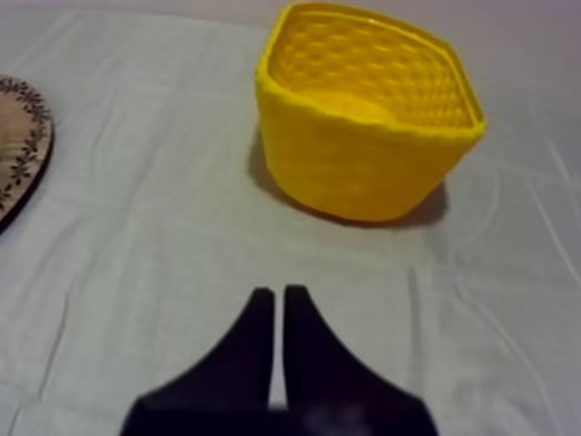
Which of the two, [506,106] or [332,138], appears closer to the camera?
[332,138]

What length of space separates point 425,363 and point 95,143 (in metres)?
0.336

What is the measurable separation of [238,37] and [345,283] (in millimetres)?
389

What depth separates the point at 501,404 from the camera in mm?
276

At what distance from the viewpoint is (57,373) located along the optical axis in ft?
0.792

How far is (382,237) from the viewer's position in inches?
14.44

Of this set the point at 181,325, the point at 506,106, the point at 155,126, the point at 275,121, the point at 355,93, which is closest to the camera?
the point at 181,325

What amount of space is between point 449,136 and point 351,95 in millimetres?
219

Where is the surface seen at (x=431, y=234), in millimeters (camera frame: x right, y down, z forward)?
(123, 15, 379)

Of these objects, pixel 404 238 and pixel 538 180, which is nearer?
pixel 404 238

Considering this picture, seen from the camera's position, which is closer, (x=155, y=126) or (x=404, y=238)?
(x=404, y=238)

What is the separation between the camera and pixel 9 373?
0.763ft

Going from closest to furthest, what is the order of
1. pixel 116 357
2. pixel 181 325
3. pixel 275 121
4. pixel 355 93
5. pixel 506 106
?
pixel 116 357, pixel 181 325, pixel 275 121, pixel 355 93, pixel 506 106

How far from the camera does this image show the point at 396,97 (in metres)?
0.477

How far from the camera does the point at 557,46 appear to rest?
0.579 meters

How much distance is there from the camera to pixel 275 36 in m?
0.348

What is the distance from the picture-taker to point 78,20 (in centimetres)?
55.2

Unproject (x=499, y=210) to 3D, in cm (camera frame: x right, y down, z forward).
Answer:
(21.0, -0.8, 42.0)

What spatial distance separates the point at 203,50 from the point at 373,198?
321mm

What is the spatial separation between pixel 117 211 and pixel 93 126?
117 millimetres

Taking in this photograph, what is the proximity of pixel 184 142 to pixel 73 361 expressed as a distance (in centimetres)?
22.7

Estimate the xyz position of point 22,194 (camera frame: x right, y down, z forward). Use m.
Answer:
(-0.216, -0.019, 0.317)

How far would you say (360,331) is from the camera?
0.996ft
